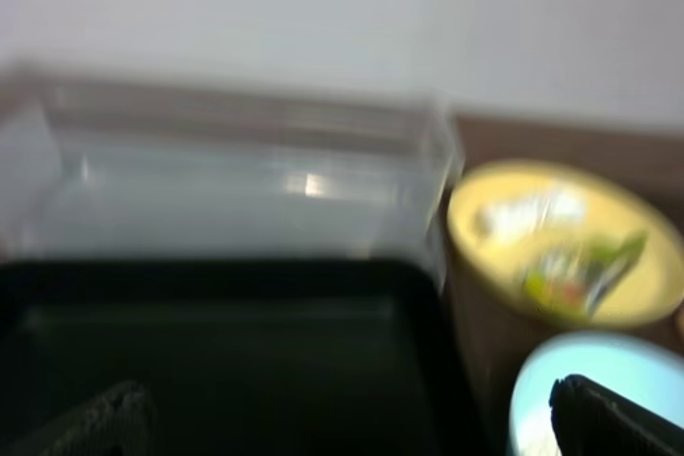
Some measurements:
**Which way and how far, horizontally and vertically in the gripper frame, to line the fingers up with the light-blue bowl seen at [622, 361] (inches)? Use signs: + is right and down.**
[6.1, 3.7]

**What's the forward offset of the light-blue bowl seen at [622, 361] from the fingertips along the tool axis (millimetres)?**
122

